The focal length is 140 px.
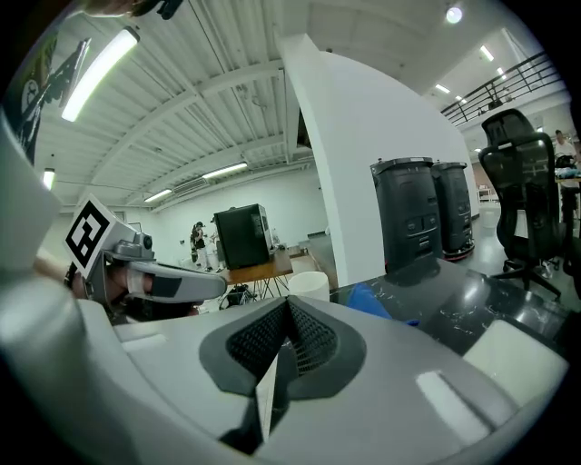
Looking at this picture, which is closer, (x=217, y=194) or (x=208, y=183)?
(x=208, y=183)

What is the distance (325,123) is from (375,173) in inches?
21.89

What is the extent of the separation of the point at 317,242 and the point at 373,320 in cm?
362.9

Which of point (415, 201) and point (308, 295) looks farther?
point (415, 201)

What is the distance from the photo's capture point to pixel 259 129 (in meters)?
2.348

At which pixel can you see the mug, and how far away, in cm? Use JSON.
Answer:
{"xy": [309, 285], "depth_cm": 28.2}

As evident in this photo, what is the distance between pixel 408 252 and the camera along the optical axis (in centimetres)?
80.7

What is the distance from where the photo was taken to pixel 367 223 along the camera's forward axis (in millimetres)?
663

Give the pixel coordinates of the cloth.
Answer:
(372,297)

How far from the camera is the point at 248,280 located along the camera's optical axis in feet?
2.862

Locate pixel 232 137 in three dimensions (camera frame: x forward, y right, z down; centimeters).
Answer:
(237.8, -116.8, -189.2)

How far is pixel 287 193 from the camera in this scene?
4.248 m

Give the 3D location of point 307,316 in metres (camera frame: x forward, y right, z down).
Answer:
(0.081, 0.011, 0.057)

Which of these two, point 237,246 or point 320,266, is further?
point 320,266

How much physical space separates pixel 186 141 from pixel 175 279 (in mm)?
3189

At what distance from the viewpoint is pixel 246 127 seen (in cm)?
219.5

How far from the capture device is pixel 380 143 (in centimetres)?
117.2

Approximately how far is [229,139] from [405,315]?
3226 millimetres

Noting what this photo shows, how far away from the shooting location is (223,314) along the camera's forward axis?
7.1 centimetres
